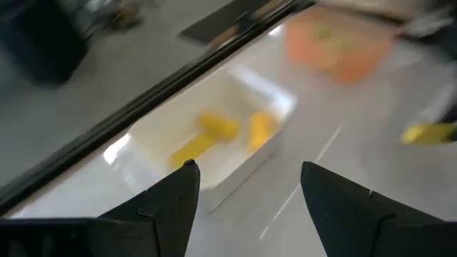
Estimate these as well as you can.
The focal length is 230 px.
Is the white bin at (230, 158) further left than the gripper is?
yep

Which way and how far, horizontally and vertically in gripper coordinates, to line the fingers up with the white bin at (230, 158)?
left by 1.2 cm / down by 10.6 cm

